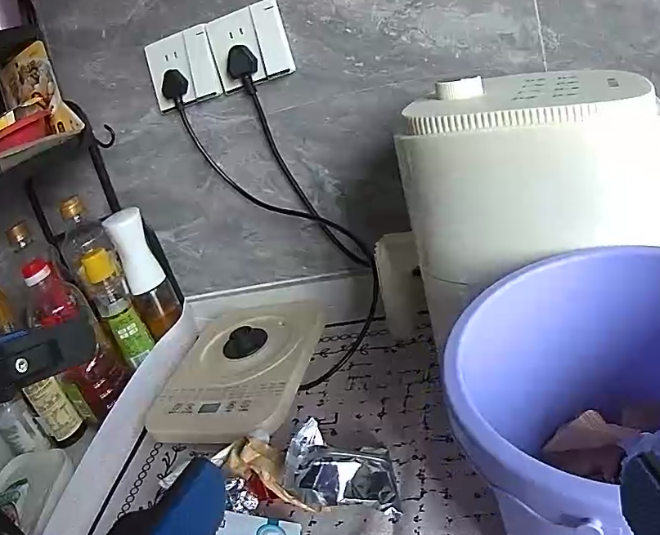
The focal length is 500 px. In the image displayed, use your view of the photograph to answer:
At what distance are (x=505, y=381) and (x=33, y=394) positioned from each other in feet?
1.73

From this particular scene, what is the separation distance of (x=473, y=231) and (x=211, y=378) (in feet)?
1.14

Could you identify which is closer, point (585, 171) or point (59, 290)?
point (585, 171)

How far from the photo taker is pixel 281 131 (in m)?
0.56

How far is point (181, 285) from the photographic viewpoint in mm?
692

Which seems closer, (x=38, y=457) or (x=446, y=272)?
(x=446, y=272)

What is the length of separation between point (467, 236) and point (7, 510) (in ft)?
1.74

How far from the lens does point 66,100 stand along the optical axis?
587 mm

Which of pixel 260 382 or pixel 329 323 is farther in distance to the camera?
pixel 329 323

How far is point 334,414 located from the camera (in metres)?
0.47

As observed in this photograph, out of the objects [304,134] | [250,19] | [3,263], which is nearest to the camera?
[250,19]

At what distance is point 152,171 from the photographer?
0.62m

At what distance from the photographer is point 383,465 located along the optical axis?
355 millimetres

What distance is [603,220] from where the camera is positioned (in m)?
0.28

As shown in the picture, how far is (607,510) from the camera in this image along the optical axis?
13.4cm

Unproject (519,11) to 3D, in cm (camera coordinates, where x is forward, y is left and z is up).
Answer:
(43.5, -17.8, 26.4)

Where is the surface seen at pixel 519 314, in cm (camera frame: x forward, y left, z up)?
(27.8, -11.0, -2.7)

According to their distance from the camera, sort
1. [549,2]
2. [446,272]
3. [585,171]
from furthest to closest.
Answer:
[549,2], [446,272], [585,171]

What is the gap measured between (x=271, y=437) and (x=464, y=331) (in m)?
0.28

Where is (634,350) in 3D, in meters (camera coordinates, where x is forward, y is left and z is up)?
(0.282, -0.197, -0.052)

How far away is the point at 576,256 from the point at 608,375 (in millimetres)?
90

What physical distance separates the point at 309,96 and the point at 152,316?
33.3 cm

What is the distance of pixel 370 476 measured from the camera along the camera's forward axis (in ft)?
1.16
